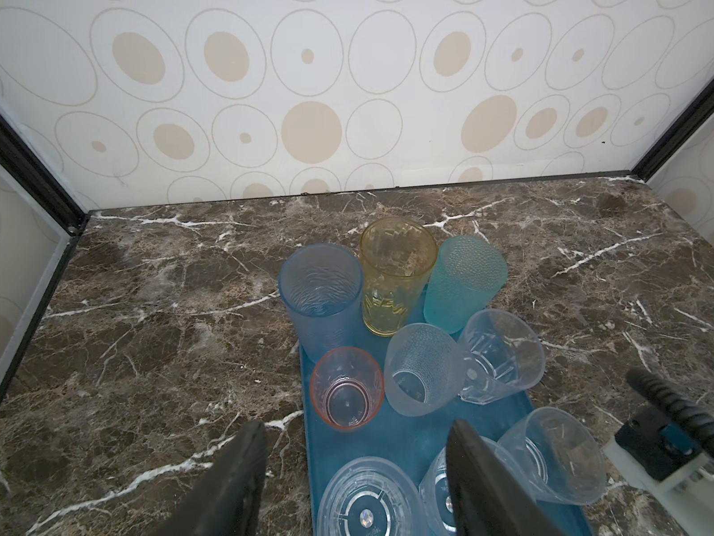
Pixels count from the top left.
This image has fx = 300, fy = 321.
### Compute the depth of the point at <595, 242> in camera coordinates. A rough figure will do.
0.55 m

### Compute the depth of the point at <172, 326> in camera coordinates. A rough figure will do.
0.41 m

### Compute the depth of the point at <450, 389> in camera coordinates. A rough figure will do.
0.31 m

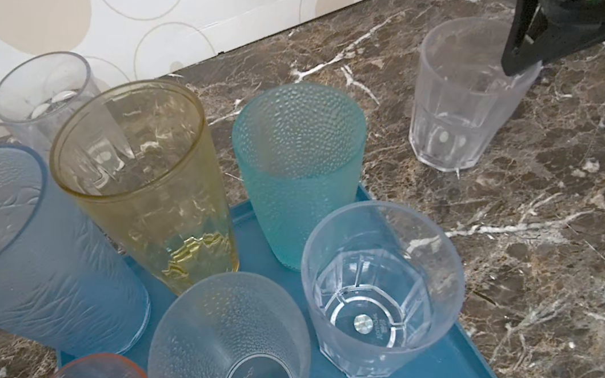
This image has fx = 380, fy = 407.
### Compute the depth of the point at <148, 237> in camera coordinates. A rough figure will do.
0.20 m

### Compute the depth of the point at <64, 264> in camera coordinates. A rough figure will do.
0.20 m

### Compute the depth of the point at <259, 125> in camera coordinates. A rough figure will do.
0.25 m

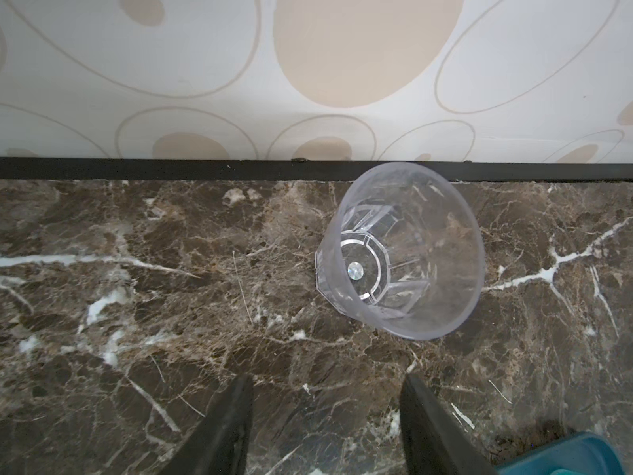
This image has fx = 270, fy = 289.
### Compute the depth of the point at <520, 447> in camera coordinates. A rough figure will do.
0.21 m

### Compute the depth of the point at <20, 456> in camera coordinates. A rough figure will do.
0.15 m

### Compute the depth of the point at <126, 160> in camera coordinates. A rough figure will do.
0.22 m

